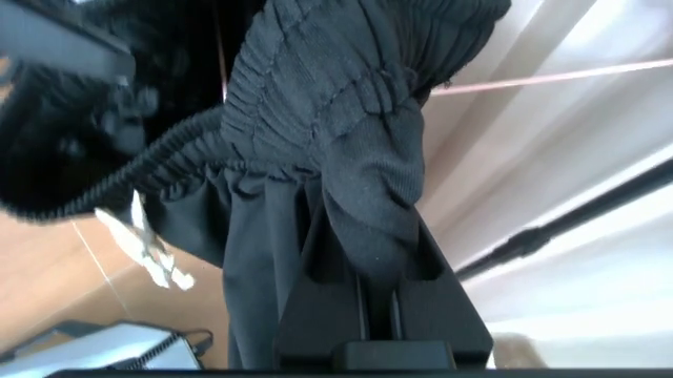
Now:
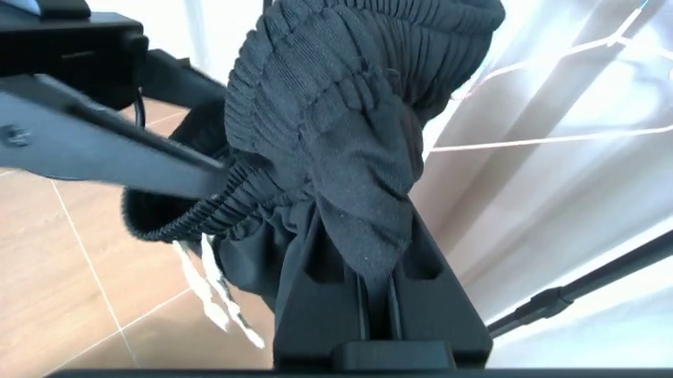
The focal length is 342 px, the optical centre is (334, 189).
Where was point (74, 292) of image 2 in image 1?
[53, 242]
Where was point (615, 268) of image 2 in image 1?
[595, 206]
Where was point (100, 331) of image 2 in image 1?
[85, 279]
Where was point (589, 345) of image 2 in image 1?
[561, 281]
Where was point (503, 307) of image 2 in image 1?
[481, 248]
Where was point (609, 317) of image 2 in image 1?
[583, 254]
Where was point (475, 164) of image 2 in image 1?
[461, 103]
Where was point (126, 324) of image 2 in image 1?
[111, 272]
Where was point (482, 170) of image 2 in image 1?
[467, 109]
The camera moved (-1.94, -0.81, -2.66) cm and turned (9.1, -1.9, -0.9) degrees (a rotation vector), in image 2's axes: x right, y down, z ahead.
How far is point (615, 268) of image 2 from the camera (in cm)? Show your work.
In image 1: (595, 206)
Lens distortion: small
Corrected for the turn = (595, 206) rotated by (-9.1, 1.9, 0.9) degrees = (619, 267)
Disparity in x = 619 - 615 = 4 px, too small to triangulate
Depth ~ 38.0 cm
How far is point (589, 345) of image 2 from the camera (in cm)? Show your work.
In image 1: (561, 281)
Lens distortion: small
Corrected for the turn = (561, 281) rotated by (-9.1, 1.9, 0.9) degrees = (590, 350)
Disparity in y = 350 - 345 = 5 px, too small to triangulate
Depth ~ 74.3 cm
